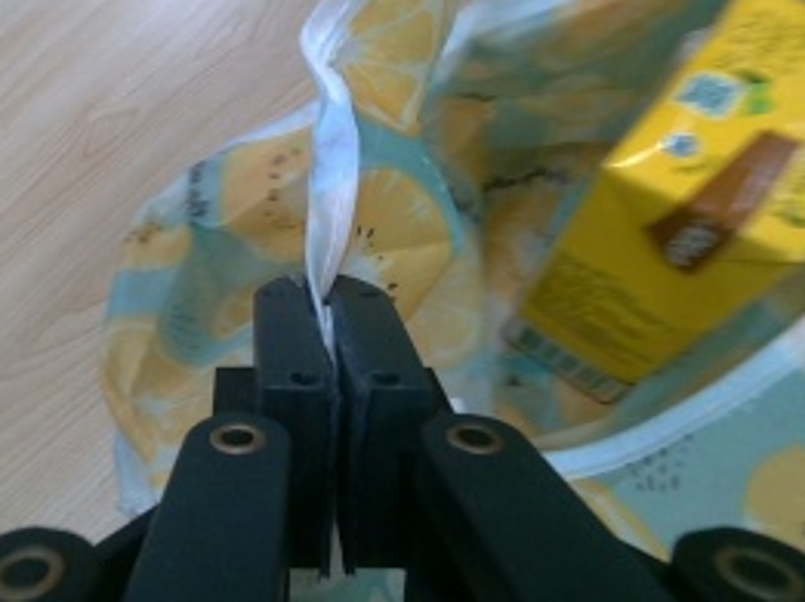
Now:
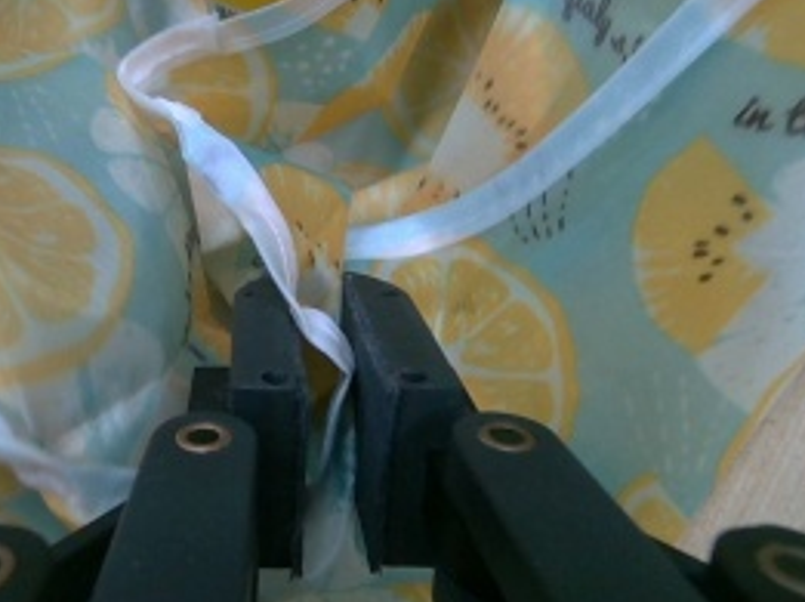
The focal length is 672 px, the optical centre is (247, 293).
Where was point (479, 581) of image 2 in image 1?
on the gripper
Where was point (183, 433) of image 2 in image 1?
on the gripper
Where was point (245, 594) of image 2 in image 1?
on the gripper
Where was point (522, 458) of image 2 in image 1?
on the gripper
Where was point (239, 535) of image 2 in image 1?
on the gripper
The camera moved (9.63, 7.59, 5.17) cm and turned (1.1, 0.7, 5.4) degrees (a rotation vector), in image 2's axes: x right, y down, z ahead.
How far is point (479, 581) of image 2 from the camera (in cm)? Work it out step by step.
Same point in image 1: it moves with the camera, so can't triangulate
Depth ≈ 6.7 cm
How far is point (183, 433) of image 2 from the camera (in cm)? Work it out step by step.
Same point in image 1: it moves with the camera, so can't triangulate
Depth ≈ 7.3 cm
